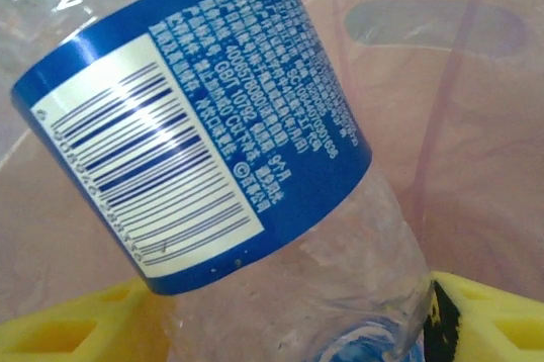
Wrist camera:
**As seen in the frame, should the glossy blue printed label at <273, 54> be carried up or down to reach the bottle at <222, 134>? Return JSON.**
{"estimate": "down"}

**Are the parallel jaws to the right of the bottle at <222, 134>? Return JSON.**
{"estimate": true}

